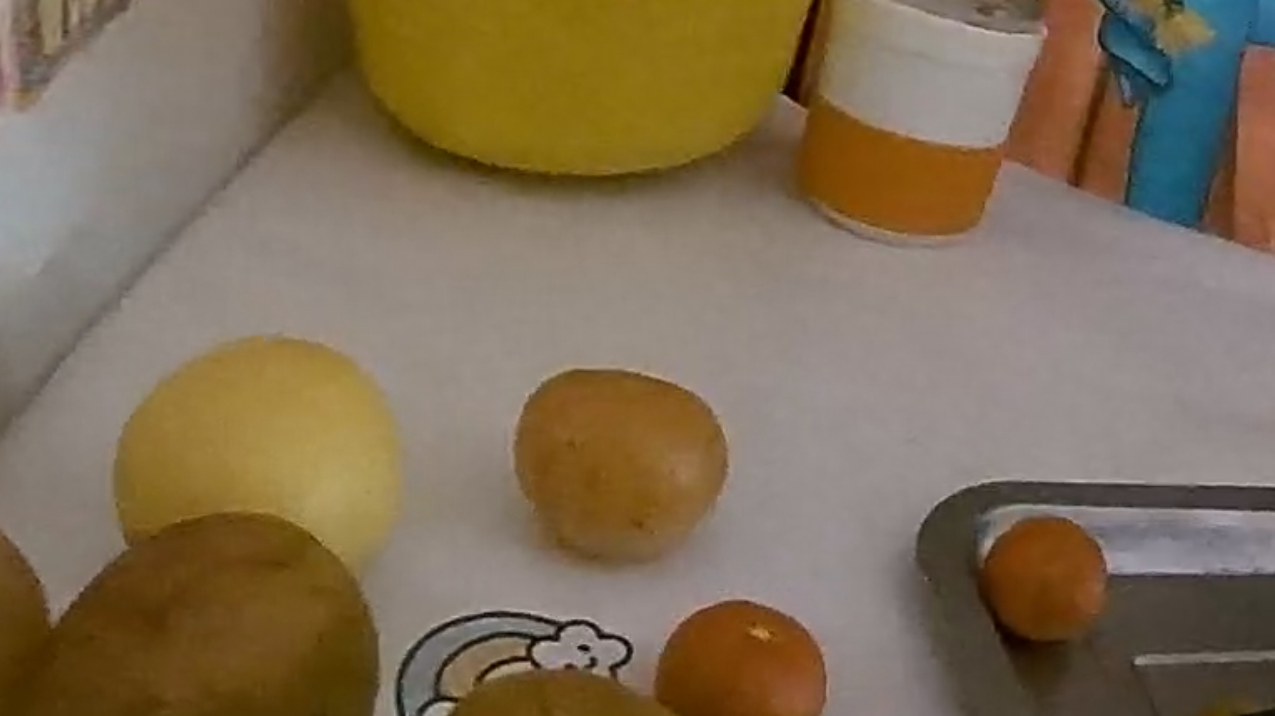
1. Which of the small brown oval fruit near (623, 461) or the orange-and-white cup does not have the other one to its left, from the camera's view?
The small brown oval fruit
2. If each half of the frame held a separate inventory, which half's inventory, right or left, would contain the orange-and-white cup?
Right
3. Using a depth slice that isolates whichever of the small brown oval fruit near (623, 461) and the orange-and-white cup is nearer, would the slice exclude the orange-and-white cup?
Yes
